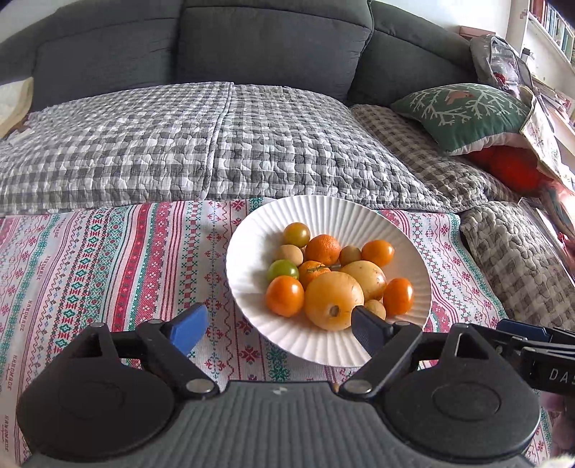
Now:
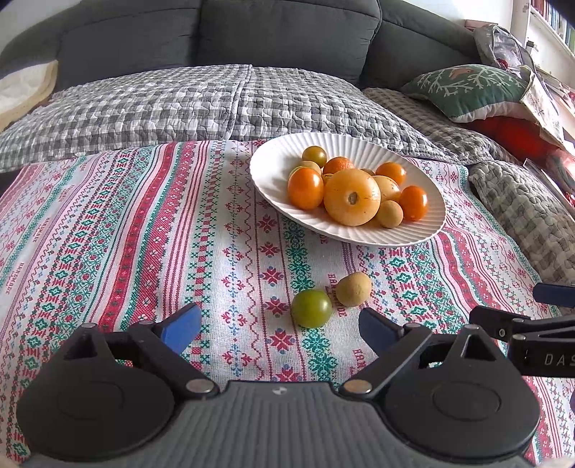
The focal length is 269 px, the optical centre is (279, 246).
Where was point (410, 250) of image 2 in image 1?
hidden
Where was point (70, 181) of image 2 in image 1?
[46, 250]
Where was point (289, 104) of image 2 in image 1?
[271, 153]
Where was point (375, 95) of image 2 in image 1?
[364, 115]
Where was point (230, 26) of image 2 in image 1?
[211, 39]
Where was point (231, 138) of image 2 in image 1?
[207, 197]
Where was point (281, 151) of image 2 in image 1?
[261, 228]
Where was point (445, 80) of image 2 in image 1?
[441, 104]
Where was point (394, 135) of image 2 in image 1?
[384, 185]
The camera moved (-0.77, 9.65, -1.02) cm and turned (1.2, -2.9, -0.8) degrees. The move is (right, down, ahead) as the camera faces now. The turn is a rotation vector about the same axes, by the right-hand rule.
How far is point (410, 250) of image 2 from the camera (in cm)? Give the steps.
In image 1: hidden, so can't triangulate
Depth ≈ 23.8 cm
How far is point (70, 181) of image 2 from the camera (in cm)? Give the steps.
In image 1: (46, 250)
Lens distortion: too large to triangulate
Depth ≈ 28.1 cm
